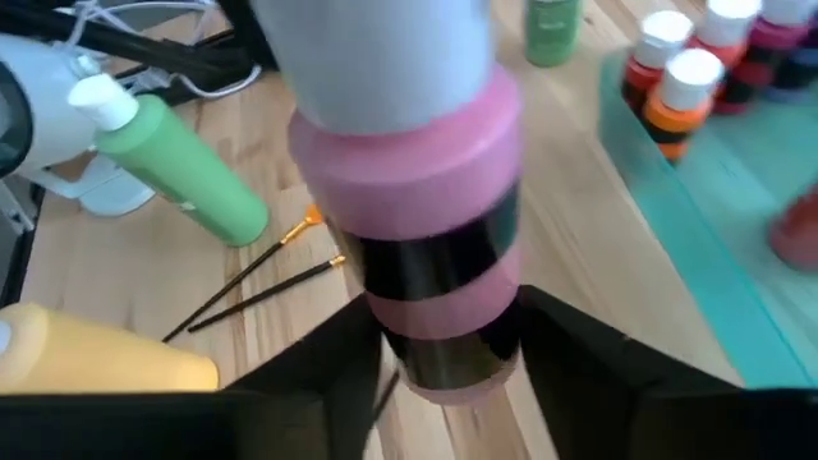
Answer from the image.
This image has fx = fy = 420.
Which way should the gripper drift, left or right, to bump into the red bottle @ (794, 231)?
Right.
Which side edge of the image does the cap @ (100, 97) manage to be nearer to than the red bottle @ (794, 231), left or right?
Left.
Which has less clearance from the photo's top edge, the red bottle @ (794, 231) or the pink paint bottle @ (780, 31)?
The pink paint bottle.
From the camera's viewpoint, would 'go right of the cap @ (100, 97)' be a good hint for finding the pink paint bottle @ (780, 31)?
Yes.
